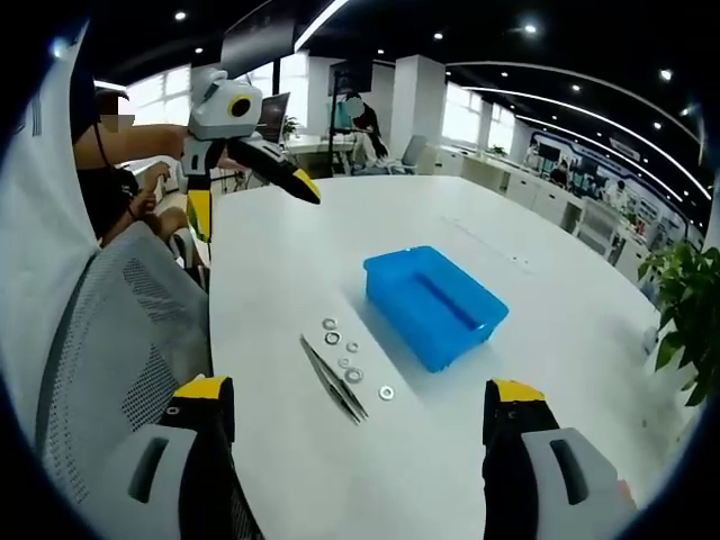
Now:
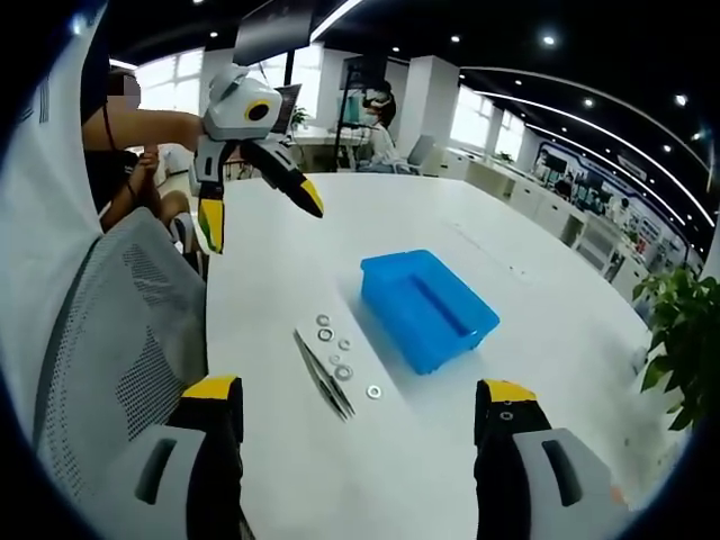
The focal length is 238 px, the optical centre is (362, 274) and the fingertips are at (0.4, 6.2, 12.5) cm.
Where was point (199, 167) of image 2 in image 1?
[186, 164]
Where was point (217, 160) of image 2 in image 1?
[204, 157]
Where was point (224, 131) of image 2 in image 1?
[208, 129]
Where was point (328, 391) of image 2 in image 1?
[339, 395]
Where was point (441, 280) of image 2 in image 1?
[446, 275]
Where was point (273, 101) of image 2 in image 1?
[255, 96]
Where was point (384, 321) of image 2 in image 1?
[391, 320]
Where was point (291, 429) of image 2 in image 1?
[303, 436]
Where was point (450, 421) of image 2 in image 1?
[466, 417]
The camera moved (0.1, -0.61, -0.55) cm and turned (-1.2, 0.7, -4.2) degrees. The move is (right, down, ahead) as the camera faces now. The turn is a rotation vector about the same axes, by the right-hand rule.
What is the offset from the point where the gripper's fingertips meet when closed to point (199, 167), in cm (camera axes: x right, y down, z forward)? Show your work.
Same point in image 1: (186, 164)
Lens distortion: too large to triangulate
Depth ≈ 17.2 cm
Right of the camera ≈ -15.6 cm
Down from the camera ≈ -10.4 cm
Offset = (right, down, depth) − fingertips = (-15.6, -10.4, 17.2) − (0.4, 6.2, 12.5) = (-16.0, -16.6, 4.7) cm
Between the fingers? no
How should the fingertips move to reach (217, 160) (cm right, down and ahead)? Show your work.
Same point in image 1: (204, 157)
Lens distortion: too large to triangulate
Depth ≈ 18.5 cm
Right of the camera ≈ -14.4 cm
Down from the camera ≈ -11.4 cm
Offset = (right, down, depth) − fingertips = (-14.4, -11.4, 18.5) − (0.4, 6.2, 12.5) = (-14.8, -17.6, 6.0) cm
Between the fingers? no
